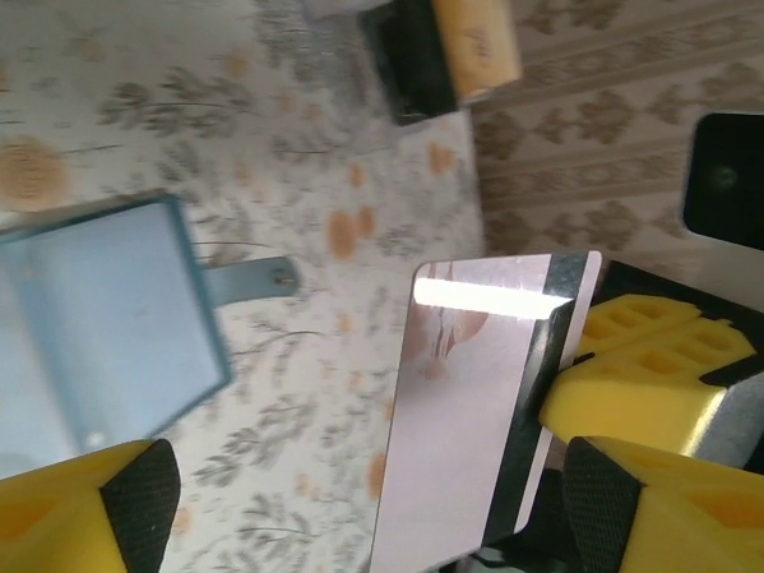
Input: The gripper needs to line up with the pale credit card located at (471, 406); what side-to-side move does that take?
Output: 2 cm to the right.
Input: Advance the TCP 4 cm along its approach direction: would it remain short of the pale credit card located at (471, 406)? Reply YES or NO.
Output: NO
